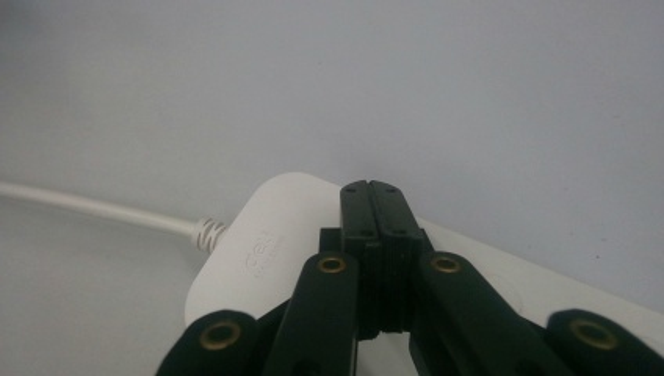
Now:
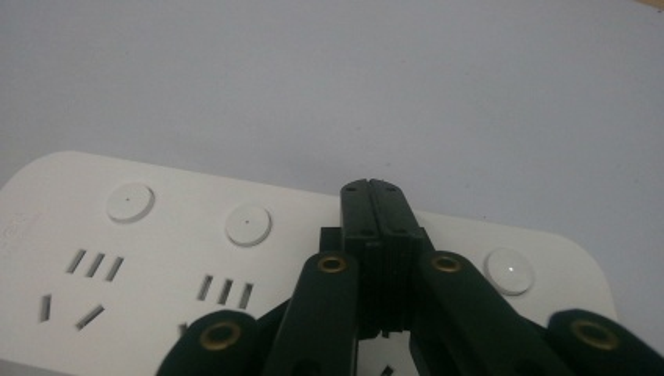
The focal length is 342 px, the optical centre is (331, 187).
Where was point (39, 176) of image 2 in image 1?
[280, 196]
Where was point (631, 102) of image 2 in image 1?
out of view
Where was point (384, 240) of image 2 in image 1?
on the gripper
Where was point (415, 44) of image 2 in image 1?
[633, 98]
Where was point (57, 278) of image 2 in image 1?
hidden
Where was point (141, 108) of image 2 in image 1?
[335, 126]
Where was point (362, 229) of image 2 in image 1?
on the gripper
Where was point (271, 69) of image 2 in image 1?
[466, 104]
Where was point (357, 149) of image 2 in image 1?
[566, 214]
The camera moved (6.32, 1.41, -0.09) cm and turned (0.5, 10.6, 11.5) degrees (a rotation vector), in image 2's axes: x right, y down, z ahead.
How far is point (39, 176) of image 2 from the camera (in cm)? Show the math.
Same point in image 1: (280, 196)
Lens distortion: small
Corrected for the turn = (280, 196) rotated by (-0.5, -10.6, -11.5) degrees = (216, 216)
Parallax in x = 216 - 39 = 177 px
Pixels from centre = 216 - 331 = -115 px
Depth = (focal length * move right - pixels from centre * move ahead) / parallax = (342 * 6.32 - (-115) * (-0.09)) / 177 = (2161.44 - 10.35) / 177 = 2151.09 / 177 = 12.2 cm
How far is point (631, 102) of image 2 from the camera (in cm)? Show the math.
Same point in image 1: out of view, so can't triangulate
Estimated depth: about 18.9 cm
